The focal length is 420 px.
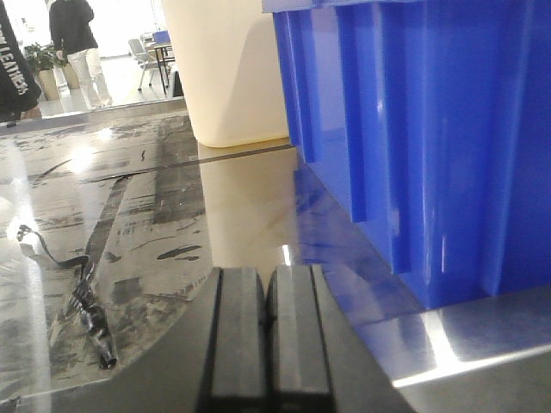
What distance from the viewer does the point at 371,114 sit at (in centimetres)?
24.1

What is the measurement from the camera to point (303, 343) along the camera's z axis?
8.0 cm

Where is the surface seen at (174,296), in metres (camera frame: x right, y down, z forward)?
(-0.059, 0.071, 0.277)

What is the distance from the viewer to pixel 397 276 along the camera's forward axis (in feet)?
0.881

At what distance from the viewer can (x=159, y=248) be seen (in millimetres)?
340

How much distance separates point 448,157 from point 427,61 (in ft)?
0.147

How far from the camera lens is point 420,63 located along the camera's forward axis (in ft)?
0.603

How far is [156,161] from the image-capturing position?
557 mm

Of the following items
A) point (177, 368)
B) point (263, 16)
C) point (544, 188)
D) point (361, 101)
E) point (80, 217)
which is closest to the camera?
point (177, 368)

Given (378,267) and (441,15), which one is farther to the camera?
(378,267)

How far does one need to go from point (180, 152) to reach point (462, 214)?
431 millimetres

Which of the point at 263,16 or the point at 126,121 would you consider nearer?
the point at 263,16

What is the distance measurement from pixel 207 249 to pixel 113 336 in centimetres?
9.8

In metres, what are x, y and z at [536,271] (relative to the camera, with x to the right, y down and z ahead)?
(0.140, 0.043, 0.220)

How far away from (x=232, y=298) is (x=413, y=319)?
0.469ft

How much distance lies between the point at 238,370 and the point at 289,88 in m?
0.402

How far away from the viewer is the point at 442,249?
0.705 feet

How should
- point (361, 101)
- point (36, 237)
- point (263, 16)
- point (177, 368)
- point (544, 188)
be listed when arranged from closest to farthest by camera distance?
point (177, 368), point (544, 188), point (361, 101), point (36, 237), point (263, 16)

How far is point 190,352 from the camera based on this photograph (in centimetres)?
7.6

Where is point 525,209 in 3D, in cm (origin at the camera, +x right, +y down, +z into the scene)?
(12.3, 1.0, 20.2)

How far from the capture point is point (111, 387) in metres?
0.066

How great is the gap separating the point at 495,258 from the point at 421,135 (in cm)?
7.2

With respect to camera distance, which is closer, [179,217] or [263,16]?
[179,217]
